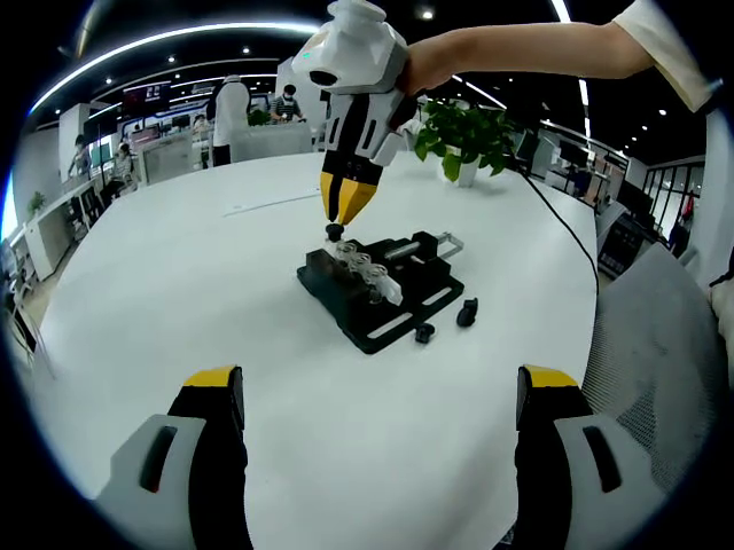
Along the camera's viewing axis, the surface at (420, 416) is 15 centimeters out.
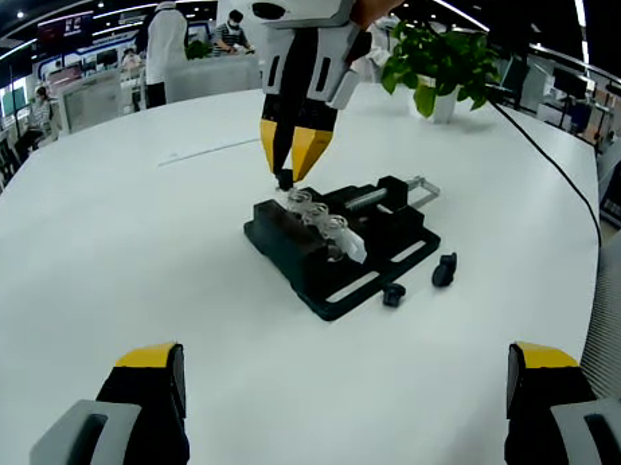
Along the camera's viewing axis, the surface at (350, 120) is 66 centimeters out.
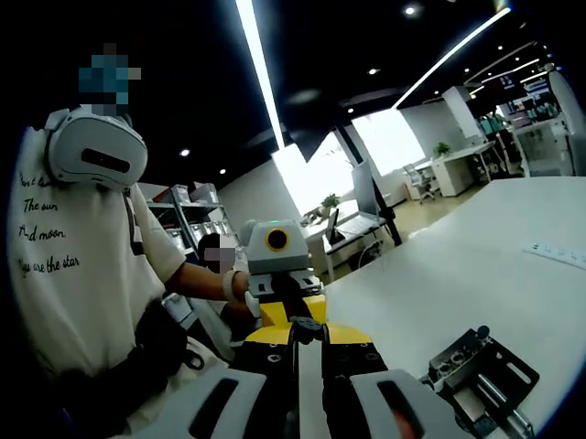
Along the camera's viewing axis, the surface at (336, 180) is 447 centimeters out.
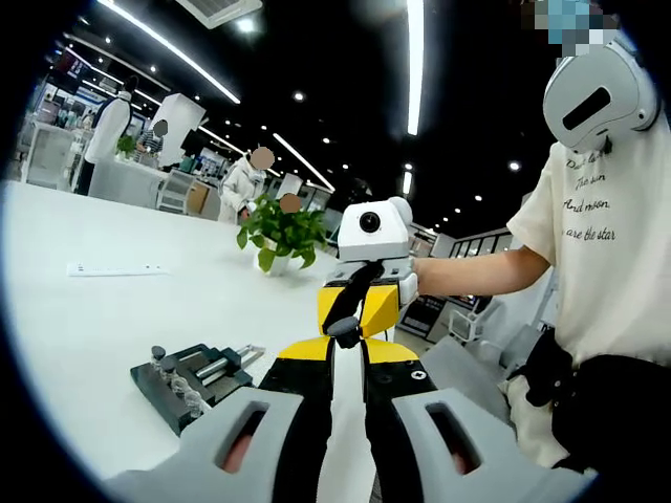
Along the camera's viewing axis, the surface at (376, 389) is 6 centimeters out.
